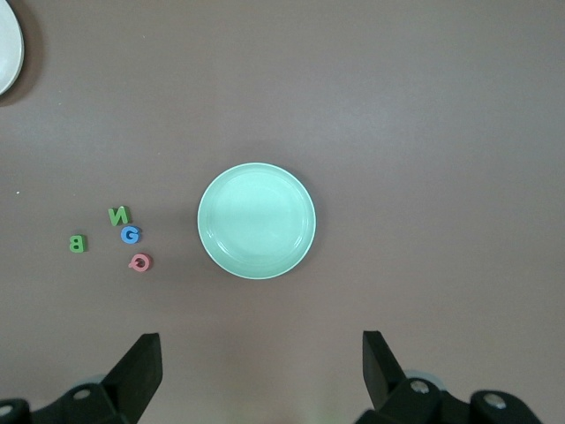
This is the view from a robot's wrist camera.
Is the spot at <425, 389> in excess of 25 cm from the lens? no
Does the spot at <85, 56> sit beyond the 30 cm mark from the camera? yes
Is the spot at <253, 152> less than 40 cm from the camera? no
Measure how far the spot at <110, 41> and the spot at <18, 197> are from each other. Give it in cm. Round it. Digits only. 32
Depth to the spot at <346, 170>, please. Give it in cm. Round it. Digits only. 58
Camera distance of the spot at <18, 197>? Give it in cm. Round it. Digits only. 60
